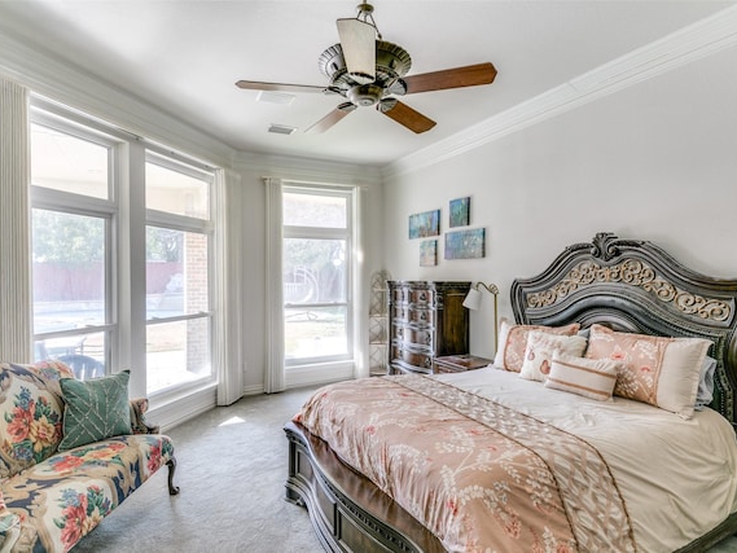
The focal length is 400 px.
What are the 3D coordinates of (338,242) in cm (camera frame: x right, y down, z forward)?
(-42, -47, 563)

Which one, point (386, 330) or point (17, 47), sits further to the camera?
point (386, 330)

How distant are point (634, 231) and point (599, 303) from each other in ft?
1.86

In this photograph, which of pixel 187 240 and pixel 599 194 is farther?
pixel 187 240

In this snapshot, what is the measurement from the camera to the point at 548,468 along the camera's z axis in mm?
1601

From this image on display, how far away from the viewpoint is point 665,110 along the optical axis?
108 inches

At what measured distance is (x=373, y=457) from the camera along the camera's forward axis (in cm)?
196

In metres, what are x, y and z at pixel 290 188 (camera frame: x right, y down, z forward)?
(-1.03, -1.16, 5.29)

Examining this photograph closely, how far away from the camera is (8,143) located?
2.45 meters

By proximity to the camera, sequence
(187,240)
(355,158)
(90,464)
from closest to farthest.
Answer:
(90,464), (187,240), (355,158)

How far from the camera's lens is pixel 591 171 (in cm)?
318

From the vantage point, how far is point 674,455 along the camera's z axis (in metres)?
1.95

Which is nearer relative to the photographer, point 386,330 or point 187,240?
point 187,240

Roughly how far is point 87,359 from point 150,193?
5.32 ft

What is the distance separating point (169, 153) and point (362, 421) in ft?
10.9

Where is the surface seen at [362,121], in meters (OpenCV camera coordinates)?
(-0.07, -1.51, 3.89)

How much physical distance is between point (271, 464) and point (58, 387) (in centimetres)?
159

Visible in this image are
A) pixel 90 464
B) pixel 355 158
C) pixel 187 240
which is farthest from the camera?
pixel 355 158

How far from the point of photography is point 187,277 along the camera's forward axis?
430 centimetres

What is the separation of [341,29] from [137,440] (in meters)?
2.52

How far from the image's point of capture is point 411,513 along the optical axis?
1.69m

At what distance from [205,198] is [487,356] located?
3.56 meters

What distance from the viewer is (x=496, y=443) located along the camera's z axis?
5.70 ft
